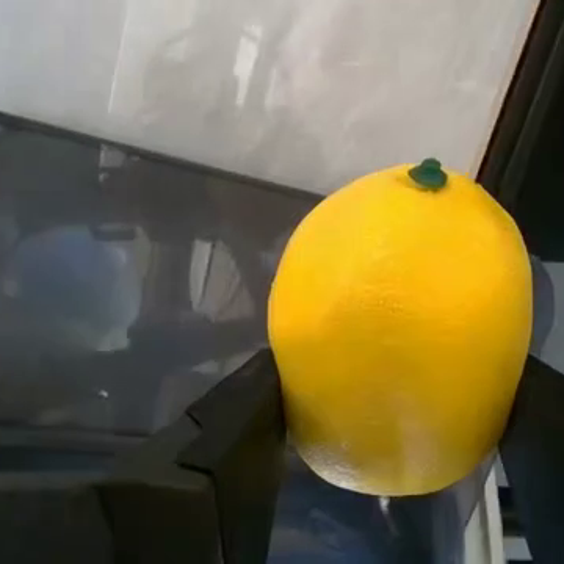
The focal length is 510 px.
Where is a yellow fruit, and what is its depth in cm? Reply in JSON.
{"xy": [400, 310], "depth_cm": 8.1}
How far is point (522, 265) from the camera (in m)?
0.088
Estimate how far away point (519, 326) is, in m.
0.087
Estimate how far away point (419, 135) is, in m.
0.213
